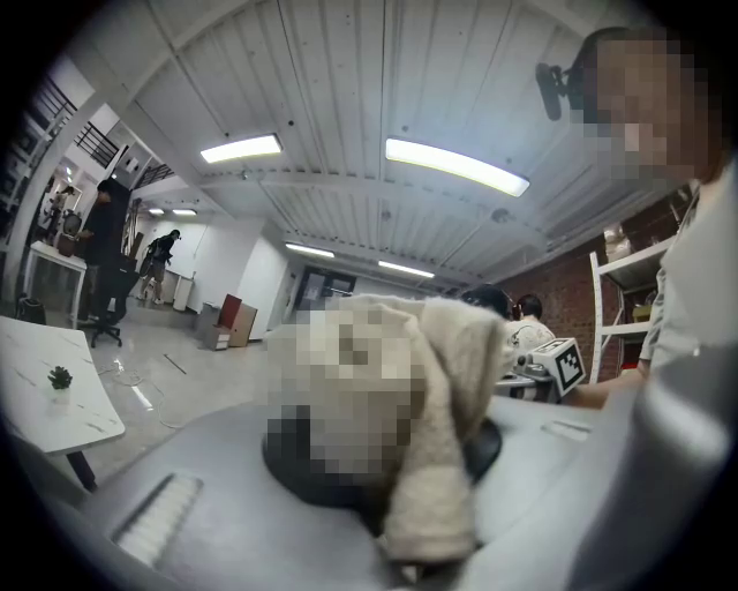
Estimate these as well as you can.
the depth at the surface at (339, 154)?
161.6 centimetres.
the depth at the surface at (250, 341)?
366.4 centimetres.
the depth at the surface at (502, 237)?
218.0 centimetres.
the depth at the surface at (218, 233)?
318.0 centimetres.
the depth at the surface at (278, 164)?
184.7 centimetres.
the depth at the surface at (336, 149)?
155.8 centimetres.
